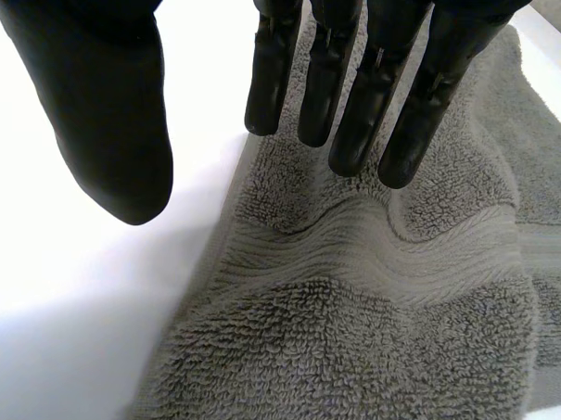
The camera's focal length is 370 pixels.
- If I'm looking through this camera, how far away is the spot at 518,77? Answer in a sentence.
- Seen from the camera, the spot at 518,77 lies at a depth of 38.4 cm.
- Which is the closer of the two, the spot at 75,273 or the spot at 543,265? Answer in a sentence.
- Depth-wise, of the spot at 75,273 and the spot at 543,265, the nearer is the spot at 75,273.
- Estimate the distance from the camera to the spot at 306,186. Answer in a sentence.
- Relative to the camera, the spot at 306,186 sits at a depth of 18.1 cm.
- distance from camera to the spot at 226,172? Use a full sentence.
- The distance between the camera and the spot at 226,172 comes out to 18.5 cm.
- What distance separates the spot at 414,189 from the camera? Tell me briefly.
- The spot at 414,189 sits 20.1 cm from the camera.
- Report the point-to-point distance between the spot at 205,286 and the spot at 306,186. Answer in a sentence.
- A straight line from the spot at 205,286 to the spot at 306,186 would be 7.0 cm long.
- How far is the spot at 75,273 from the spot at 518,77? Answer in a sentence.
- The distance from the spot at 75,273 to the spot at 518,77 is 44.4 cm.
